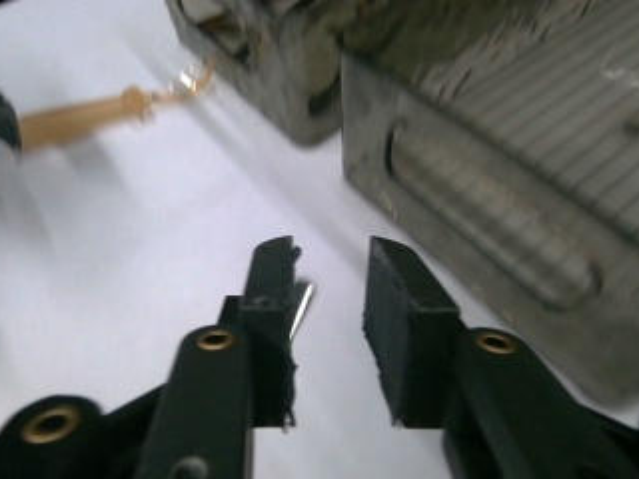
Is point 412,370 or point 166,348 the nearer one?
point 412,370

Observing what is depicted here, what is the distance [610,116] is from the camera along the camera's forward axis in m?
0.234

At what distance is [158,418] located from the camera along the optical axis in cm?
5.2

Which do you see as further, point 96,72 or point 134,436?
point 96,72

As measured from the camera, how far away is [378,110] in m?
0.161

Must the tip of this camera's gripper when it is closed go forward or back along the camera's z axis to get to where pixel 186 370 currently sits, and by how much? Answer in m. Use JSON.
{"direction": "back", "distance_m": 0.052}

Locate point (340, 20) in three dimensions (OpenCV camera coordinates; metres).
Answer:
(0.009, -0.092, 0.183)

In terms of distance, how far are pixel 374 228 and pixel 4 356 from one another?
0.581 ft

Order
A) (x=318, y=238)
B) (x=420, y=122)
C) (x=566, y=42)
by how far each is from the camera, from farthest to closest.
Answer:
1. (x=566, y=42)
2. (x=318, y=238)
3. (x=420, y=122)

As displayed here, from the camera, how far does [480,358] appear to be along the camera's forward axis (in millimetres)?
68

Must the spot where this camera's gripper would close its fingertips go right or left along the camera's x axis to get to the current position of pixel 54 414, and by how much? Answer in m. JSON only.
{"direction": "left", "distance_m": 0.036}

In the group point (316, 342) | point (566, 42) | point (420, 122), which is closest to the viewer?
point (420, 122)

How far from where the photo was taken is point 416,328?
0.247 ft

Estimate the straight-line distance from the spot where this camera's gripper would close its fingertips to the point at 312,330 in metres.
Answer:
0.075

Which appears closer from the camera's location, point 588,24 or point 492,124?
point 492,124

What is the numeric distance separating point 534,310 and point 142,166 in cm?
20.3

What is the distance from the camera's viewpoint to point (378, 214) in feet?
0.688

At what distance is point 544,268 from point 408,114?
9.3 centimetres

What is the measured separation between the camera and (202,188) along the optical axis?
0.743 ft

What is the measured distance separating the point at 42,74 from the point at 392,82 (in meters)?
0.273

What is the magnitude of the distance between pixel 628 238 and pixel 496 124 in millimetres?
142

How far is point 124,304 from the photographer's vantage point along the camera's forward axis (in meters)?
0.193

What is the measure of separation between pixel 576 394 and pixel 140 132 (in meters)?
0.250

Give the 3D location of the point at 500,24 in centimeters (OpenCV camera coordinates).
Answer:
(9.5, -11.3, 23.5)

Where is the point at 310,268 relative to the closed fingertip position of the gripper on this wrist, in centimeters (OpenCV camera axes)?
(-0.5, 0.7, 8.3)

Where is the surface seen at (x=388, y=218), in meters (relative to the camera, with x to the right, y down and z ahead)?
(0.032, -0.010, 0.208)

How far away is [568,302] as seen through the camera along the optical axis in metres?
0.140
